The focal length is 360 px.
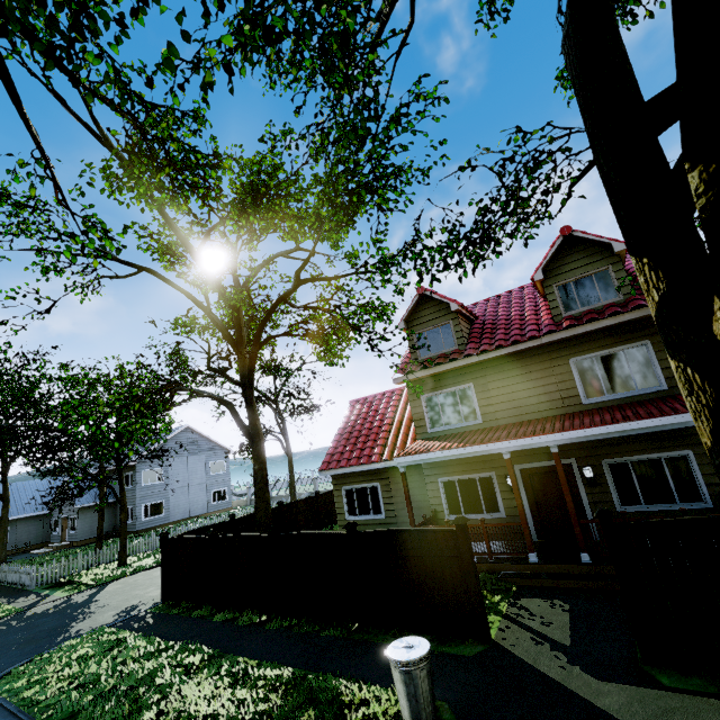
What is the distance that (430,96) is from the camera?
8945 millimetres

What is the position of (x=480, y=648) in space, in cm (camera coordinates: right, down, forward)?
(227, 541, 675)

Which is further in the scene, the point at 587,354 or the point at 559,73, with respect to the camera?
the point at 587,354

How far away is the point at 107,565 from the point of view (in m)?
20.4

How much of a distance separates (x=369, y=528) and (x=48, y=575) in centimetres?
1774

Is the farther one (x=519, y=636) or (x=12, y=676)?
(x=12, y=676)

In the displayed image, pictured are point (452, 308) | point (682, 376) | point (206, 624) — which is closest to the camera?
point (682, 376)

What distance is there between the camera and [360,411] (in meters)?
18.6

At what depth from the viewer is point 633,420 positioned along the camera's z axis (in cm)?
834

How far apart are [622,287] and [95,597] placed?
74.7 ft

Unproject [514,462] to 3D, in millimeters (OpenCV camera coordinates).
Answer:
(4928, 3279, 11469)

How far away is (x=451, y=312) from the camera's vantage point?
1326 centimetres

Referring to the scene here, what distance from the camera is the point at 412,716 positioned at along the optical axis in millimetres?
5039

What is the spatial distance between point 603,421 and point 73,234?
1310cm

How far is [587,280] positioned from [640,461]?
538 cm

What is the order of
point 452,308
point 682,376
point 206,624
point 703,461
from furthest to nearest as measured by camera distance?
1. point 452,308
2. point 206,624
3. point 703,461
4. point 682,376

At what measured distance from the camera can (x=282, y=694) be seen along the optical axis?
20.2ft

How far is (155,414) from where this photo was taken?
42.4ft

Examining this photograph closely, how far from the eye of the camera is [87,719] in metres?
6.75

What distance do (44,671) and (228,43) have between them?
1383 cm

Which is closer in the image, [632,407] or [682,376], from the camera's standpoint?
[682,376]

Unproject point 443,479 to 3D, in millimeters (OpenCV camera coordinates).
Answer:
(2950, 4217, 12672)

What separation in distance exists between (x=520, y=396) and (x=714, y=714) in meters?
7.85
